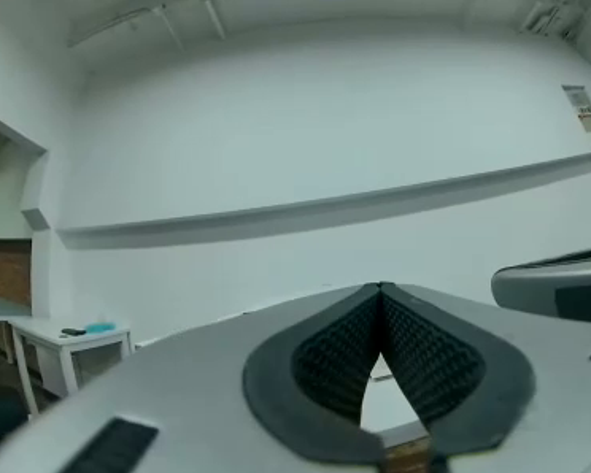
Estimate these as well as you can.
Query: Distance from the spot at pixel 270,54 to the spot at pixel 339,40? I need it in centimeters. No need to be exact. Reply in plain English.
Result: The distance is about 55 cm.
Query: How far apart are the spot at pixel 558,92 and the spot at pixel 374,223 in real space, point to point? I need it in centimeters. No need to be exact. Reply in plain English.
Result: ~215 cm
Query: Depth reading at the spot at pixel 502,32? I need it in centimeters. No need to be exact. Reply in plain English.
Result: 115 cm or so.
Query: Tell me how far into the scene the spot at pixel 339,40 sits, measured from the camera. I need it in centimeters. No need to be exact. Reply in plain English.
Result: It's roughly 144 cm from the lens.
